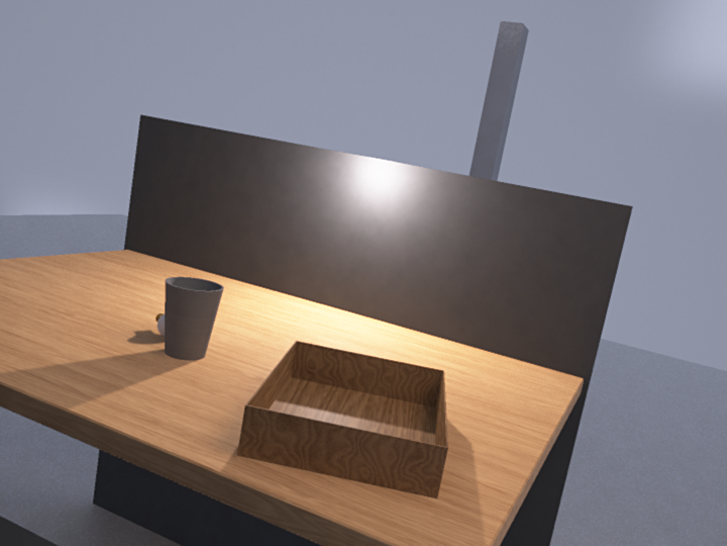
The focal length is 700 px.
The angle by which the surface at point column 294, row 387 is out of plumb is 90°.
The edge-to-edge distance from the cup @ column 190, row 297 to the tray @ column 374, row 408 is 4.8 inches.
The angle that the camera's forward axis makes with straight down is 80°.
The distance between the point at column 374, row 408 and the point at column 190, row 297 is 11.6 inches.
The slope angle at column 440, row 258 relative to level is 90°.
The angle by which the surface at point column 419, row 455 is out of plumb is 0°.
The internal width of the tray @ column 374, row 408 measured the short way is 8.2 inches.
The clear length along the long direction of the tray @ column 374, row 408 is 10.6 inches.
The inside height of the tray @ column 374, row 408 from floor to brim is 2.1 inches.
